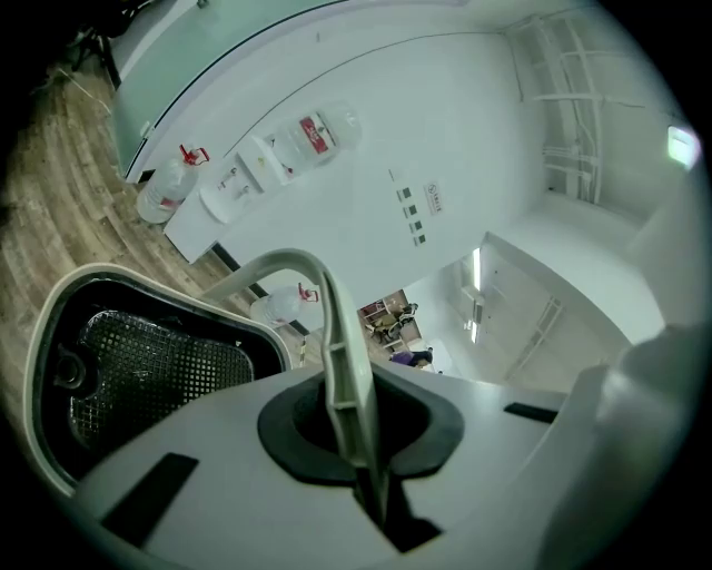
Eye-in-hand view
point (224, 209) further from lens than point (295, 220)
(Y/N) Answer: N
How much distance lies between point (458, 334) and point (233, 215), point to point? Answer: The direct distance between point (458, 334) and point (233, 215) works out to 623.4 cm.
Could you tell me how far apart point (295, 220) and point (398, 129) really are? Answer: Measured in 3D, the distance from point (295, 220) to point (398, 129) is 86.0 cm.
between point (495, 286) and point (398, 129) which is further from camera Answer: Of point (495, 286) and point (398, 129), the camera is farther from point (495, 286).
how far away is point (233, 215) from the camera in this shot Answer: The camera sees point (233, 215) at a depth of 70.4 cm.
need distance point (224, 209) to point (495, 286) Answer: The straight-line distance between point (224, 209) and point (495, 286) is 456.1 cm.
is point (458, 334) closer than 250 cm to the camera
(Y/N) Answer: N
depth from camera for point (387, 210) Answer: The estimated depth of point (387, 210) from the camera is 107.2 cm.
